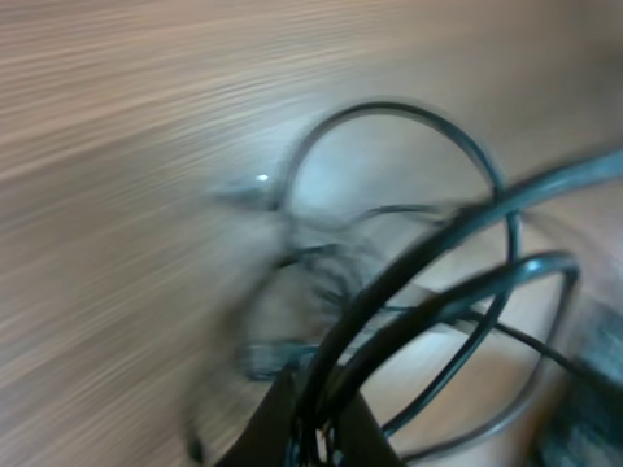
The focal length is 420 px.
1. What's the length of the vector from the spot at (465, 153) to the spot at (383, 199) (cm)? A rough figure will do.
Approx. 10 centimetres
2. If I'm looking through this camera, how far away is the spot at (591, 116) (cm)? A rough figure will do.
Approx. 49 centimetres
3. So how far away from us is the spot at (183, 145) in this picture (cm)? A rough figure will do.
Approx. 19 centimetres
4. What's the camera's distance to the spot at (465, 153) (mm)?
Approx. 323 millimetres
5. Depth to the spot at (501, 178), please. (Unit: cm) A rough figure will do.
Approx. 35 centimetres
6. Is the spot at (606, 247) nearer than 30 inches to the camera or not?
Yes
